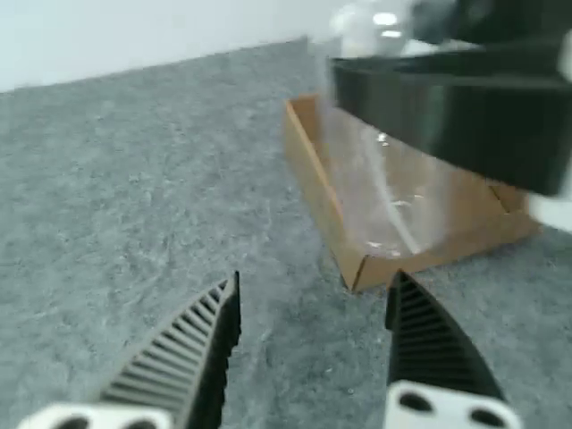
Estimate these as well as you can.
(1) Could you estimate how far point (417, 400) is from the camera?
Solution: 7.5 centimetres.
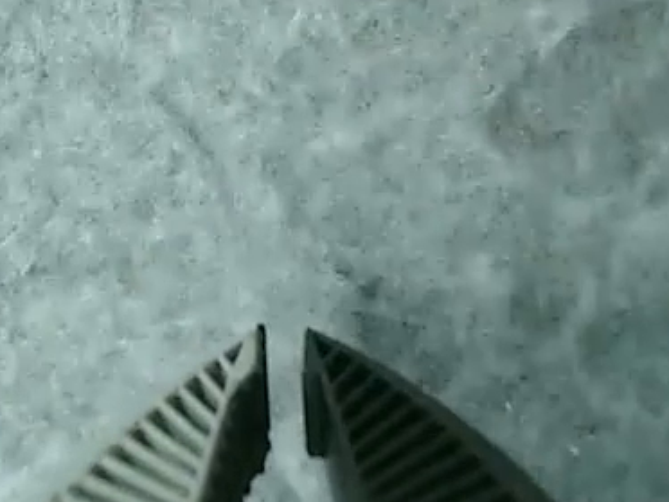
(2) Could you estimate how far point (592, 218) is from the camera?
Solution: 15.0 centimetres.
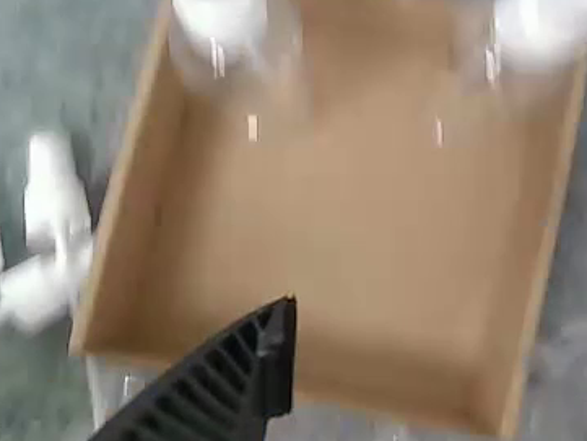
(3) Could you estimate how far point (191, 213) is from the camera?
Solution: 34.8 centimetres.
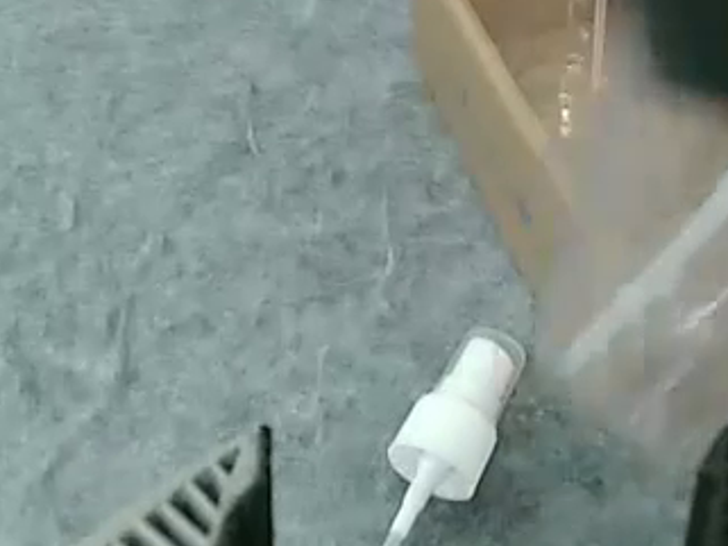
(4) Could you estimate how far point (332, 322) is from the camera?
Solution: 27.2 centimetres.
